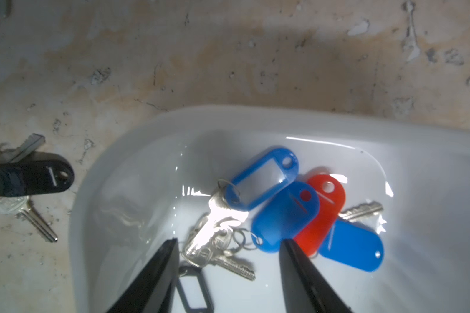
Q1. What's the forward offset of the silver key at (366, 210) from the fingertips along the tool axis? Measure in inches. No need to be exact. Spell it out.
A1. one inch

Q2. left/right distance from the fingertips to the silver key at (366, 210)
Measure in inches. No need to be exact. Spell it out.
A2. three inches right

Q3. tool tip to the red tag at (311, 237), distance please
Measure in inches. No need to be exact. Spell it out.
A3. two inches

